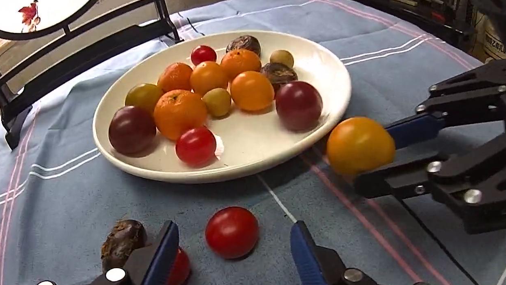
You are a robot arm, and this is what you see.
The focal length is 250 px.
The breadth of the red tomato near <231, 230> is about 29 millimetres.
The white plate near <256, 141> and the red tomato near <231, 230> are 88 millimetres apart.
The direct distance between the orange near <181, 110> and the cherry tomato near <204, 52> works out to 133 millimetres.
